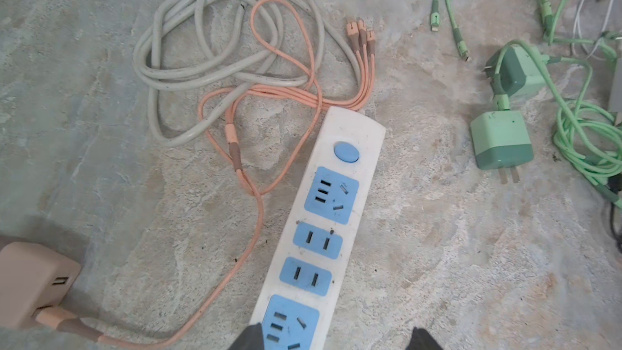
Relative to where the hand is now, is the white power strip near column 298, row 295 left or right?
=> Left, judging by the image.
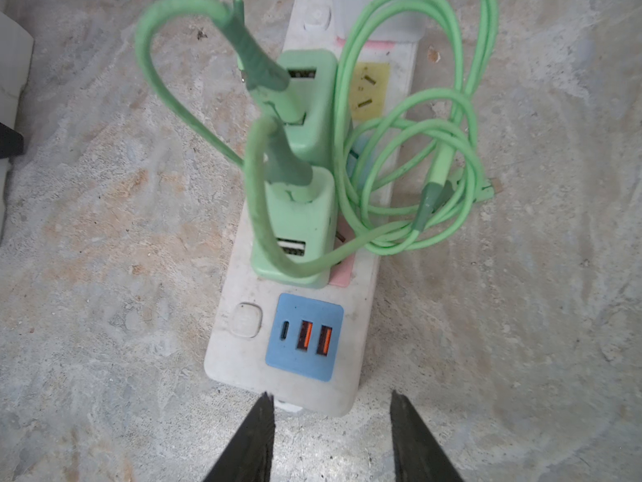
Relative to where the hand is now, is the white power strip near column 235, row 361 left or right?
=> Left, judging by the image.
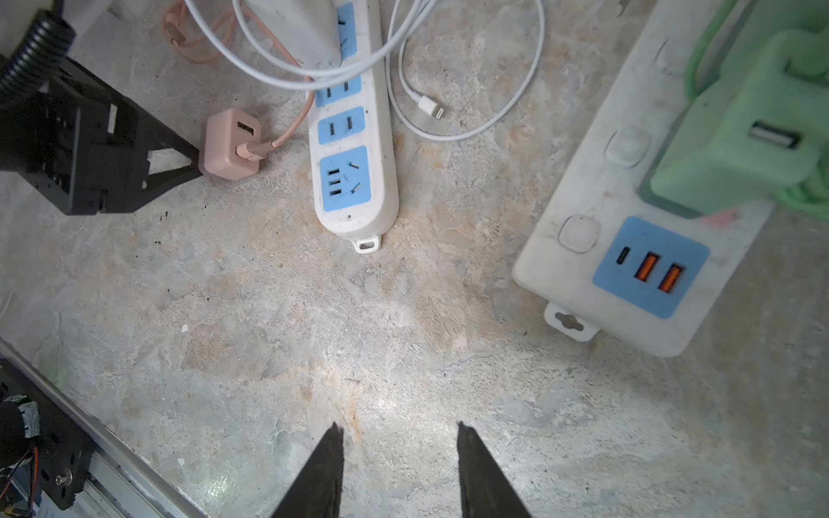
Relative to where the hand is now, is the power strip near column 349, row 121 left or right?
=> Left, judging by the image.
